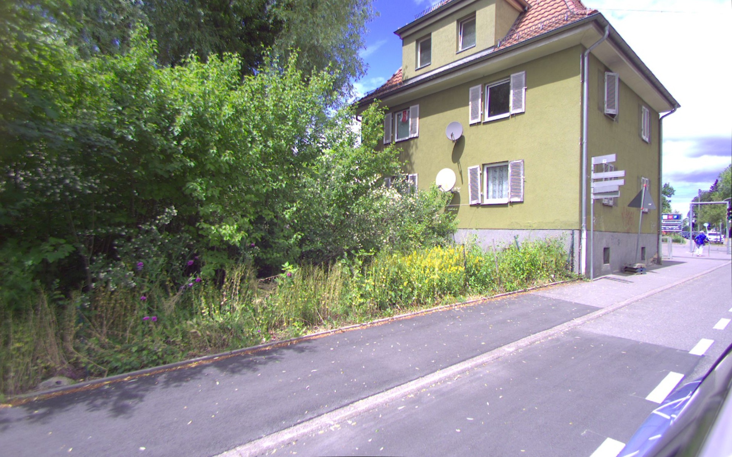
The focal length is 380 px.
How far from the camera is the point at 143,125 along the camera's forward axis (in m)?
4.52

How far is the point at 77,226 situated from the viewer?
502cm

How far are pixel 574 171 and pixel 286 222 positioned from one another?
28.3 ft

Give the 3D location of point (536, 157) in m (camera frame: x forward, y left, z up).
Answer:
(11.68, -5.40, 1.99)

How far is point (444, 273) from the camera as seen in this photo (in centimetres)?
747

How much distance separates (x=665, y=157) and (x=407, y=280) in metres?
16.3

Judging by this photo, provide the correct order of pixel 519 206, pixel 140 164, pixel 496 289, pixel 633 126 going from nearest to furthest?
pixel 140 164 < pixel 496 289 < pixel 519 206 < pixel 633 126

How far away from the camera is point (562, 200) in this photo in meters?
11.1

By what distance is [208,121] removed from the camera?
5129mm

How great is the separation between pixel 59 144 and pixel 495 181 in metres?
11.9

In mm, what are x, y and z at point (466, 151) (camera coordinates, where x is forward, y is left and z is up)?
(13589, -3785, 2533)

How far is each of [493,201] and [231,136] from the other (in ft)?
31.4

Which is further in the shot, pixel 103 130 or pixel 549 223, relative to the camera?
pixel 549 223

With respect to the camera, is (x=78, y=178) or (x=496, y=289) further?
(x=496, y=289)

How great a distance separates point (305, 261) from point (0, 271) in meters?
4.31

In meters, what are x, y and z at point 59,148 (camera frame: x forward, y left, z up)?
(4.30, 3.43, 0.82)

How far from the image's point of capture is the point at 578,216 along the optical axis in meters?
10.7

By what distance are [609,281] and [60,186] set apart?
1207 cm

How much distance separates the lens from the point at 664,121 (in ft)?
53.9

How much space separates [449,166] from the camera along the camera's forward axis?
550 inches

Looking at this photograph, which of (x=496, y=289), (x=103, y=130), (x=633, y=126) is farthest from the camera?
(x=633, y=126)

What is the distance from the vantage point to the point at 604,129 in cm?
1180

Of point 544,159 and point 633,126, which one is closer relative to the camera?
point 544,159
